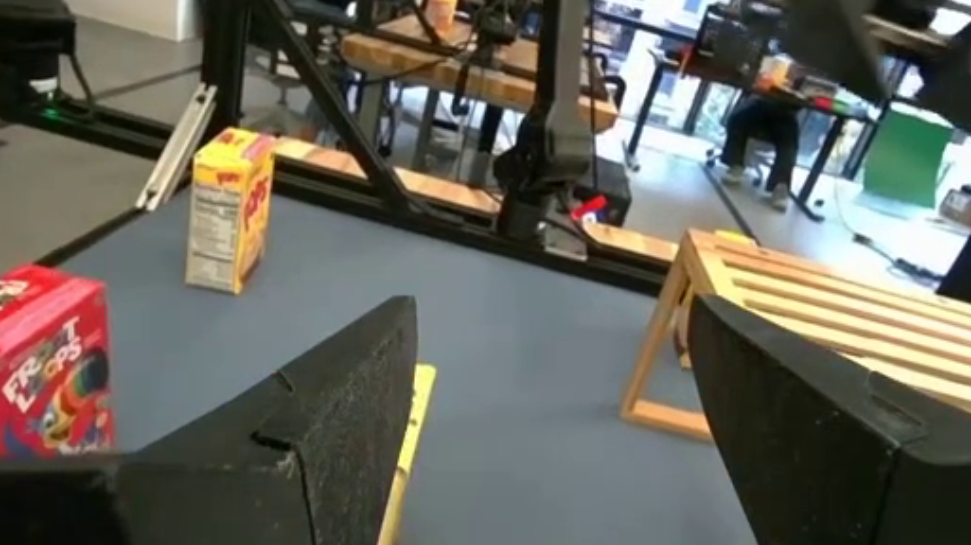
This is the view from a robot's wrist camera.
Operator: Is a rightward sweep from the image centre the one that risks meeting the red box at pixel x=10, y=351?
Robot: No.
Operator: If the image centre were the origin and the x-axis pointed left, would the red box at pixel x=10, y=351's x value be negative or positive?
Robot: Positive.
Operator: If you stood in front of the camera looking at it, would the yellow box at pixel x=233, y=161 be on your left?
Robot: No.
